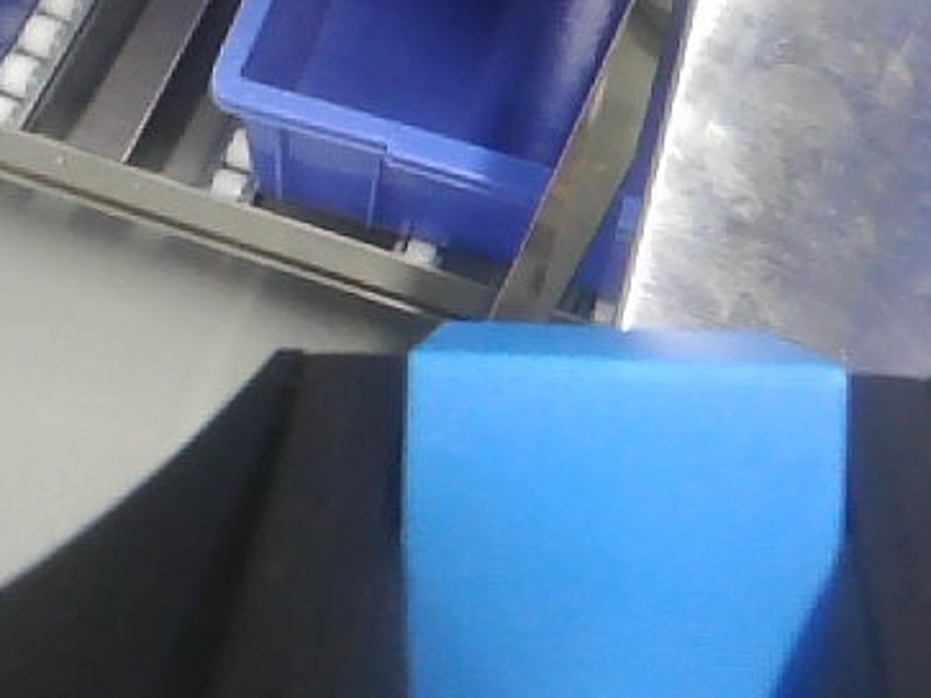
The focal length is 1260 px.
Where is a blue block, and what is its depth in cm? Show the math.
Location: (624, 499)
Edges: (409, 564), (830, 571)
Span in pixels = √((830 - 409)² + (571 - 564)²) = 421 px
True span ≈ 3.2 cm
Depth = focal length × true span / span in pixels = 1260 × 3.2 / 421 = 9.6 cm
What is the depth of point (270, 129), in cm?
78.4
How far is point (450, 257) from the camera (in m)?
0.923
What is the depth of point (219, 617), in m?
0.080
